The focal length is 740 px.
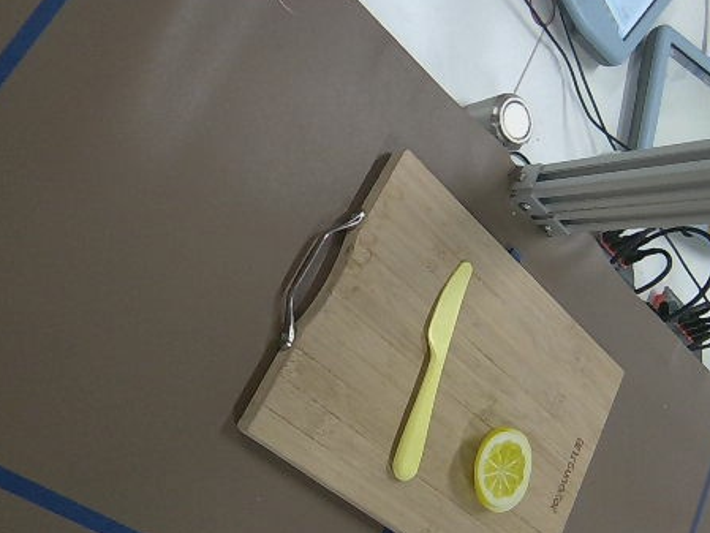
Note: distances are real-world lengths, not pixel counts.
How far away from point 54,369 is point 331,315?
0.606 ft

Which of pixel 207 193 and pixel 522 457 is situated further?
pixel 522 457

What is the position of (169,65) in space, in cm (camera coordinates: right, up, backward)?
(-11.7, 12.7, -45.9)

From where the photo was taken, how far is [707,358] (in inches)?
39.79

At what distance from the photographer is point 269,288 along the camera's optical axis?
0.50 m

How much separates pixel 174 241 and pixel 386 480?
23.3 centimetres

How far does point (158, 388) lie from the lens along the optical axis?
45.2 centimetres

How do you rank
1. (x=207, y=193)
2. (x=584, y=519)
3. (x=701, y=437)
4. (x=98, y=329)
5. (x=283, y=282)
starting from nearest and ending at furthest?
1. (x=98, y=329)
2. (x=207, y=193)
3. (x=283, y=282)
4. (x=584, y=519)
5. (x=701, y=437)

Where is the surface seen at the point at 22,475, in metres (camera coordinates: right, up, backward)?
(-0.186, -0.117, -0.403)

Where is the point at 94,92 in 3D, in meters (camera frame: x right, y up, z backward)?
(-0.155, 0.103, -0.430)

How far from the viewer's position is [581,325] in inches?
27.42

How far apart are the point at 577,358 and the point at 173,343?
381mm

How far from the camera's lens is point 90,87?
42.9cm

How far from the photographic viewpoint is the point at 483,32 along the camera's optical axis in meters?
0.78

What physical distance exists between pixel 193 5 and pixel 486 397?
369mm

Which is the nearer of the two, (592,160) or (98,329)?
(98,329)

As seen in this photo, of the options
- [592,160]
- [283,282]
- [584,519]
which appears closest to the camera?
[283,282]

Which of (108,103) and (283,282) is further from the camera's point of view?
(283,282)

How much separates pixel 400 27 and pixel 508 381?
34.8cm

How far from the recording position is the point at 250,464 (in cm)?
49.0

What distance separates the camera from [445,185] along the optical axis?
0.59m

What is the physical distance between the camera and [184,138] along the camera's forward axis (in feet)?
1.52
